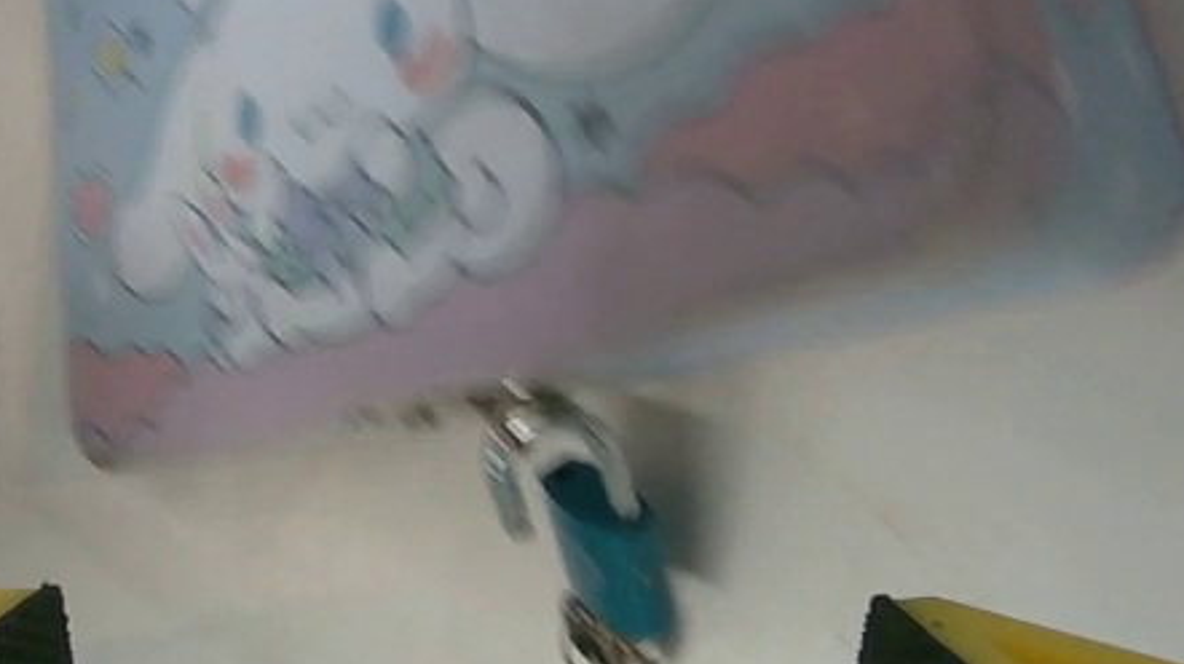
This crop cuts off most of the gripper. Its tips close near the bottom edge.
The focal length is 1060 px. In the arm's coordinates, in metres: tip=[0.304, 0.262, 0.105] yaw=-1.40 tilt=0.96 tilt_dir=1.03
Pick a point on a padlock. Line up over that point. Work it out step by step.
Padlock: pixel (609, 550)
Where the gripper would land: (916, 535)
Gap right in the image: about -0.040 m
Gap up in the image: about -0.005 m
Image right, in the arm's axes = (cos(yaw), sin(yaw)) = (cos(-1.40), sin(-1.40)) = (0.170, -0.985)
Image up, in the arm's axes = (-sin(yaw), cos(yaw)) = (0.985, 0.170)
Move = gap right * image right + gap up * image up = -0.040 * (0.170, -0.985) + (-0.005) * (0.985, 0.170) = (-0.012, 0.039) m
Goal = tip + move = (0.304, 0.262) + (-0.012, 0.039) = (0.292, 0.301) m
Length of the move = sqrt((-0.012)^2 + 0.039^2) = 0.041 m
Already lined up (within 0.02 m)? 0.041 >= 0.02, so no
